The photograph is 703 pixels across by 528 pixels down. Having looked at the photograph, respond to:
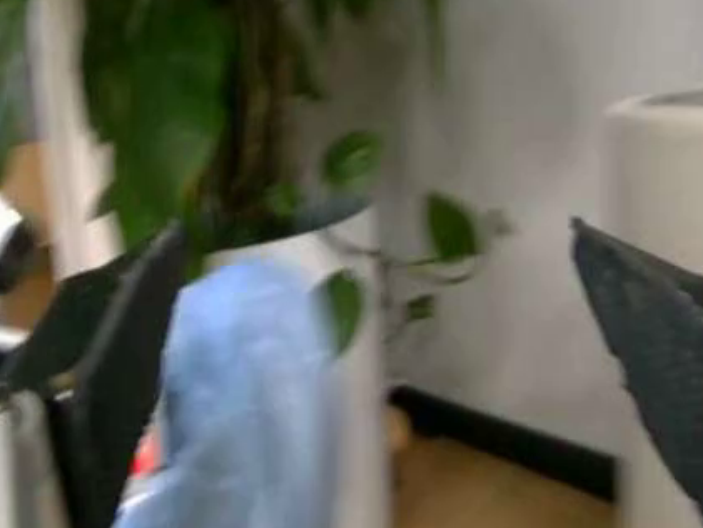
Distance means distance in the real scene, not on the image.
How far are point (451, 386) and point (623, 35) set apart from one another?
573 mm

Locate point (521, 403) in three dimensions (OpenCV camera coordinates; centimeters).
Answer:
(30.7, 18.8, 99.6)

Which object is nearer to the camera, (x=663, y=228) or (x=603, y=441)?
(x=663, y=228)

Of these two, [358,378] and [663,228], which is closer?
[663,228]

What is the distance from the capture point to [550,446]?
3.124ft

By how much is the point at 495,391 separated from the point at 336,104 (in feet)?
1.681

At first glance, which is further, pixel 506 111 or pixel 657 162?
pixel 506 111

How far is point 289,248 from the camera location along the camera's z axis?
675mm

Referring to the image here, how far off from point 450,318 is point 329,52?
457 millimetres

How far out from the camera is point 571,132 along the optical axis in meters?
0.855

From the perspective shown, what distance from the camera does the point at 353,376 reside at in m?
0.824

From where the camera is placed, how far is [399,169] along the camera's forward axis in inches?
41.23

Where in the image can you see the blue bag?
(244, 423)

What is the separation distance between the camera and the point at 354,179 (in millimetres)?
652

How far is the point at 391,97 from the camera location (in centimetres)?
101.6

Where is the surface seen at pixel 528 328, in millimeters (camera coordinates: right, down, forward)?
(310, 84, 967)

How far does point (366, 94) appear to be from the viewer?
1.031m

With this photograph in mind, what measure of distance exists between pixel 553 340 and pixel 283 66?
1.843ft
